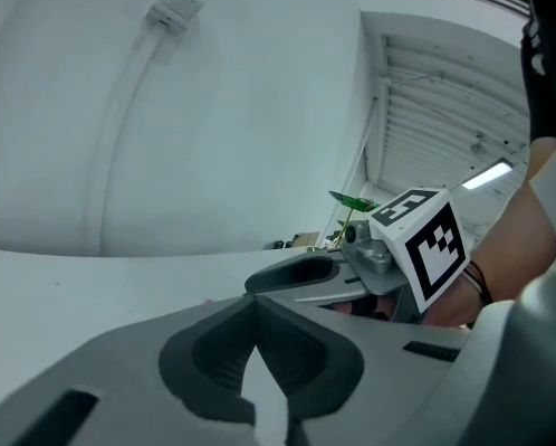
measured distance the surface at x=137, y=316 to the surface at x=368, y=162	4450 millimetres
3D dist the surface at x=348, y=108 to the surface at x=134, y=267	1497 millimetres
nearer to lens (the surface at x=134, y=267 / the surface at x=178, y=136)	the surface at x=134, y=267
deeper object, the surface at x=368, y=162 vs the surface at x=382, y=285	the surface at x=368, y=162
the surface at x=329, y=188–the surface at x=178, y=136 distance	1339 millimetres
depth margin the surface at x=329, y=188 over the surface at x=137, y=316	1295 millimetres
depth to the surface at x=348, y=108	1090 millimetres
